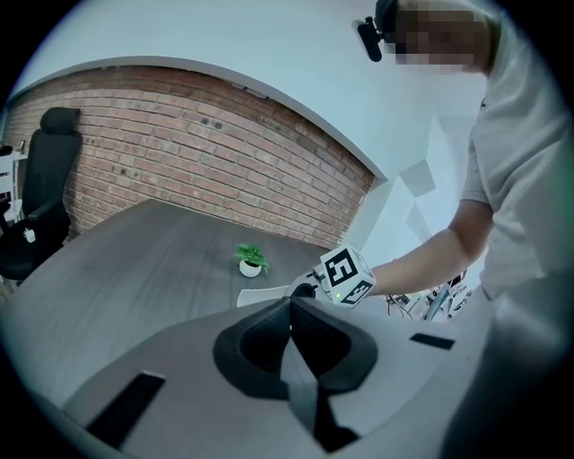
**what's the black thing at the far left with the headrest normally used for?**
sitting on

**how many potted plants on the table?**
There is one potted plant.

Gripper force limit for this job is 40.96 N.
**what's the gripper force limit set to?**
40.96 N

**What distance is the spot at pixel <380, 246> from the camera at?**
96.3 cm

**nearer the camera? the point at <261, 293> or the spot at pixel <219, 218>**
the point at <261, 293>

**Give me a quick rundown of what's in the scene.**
A gray table stands in front of a red brick wall, with a small green plant in a white pot on it. A person in a white T-shirt is reaching in from the right, with a cube carrying black-and-white markers near their hand. A black office chair is off to the left, and dark gripper jaws are in the foreground.

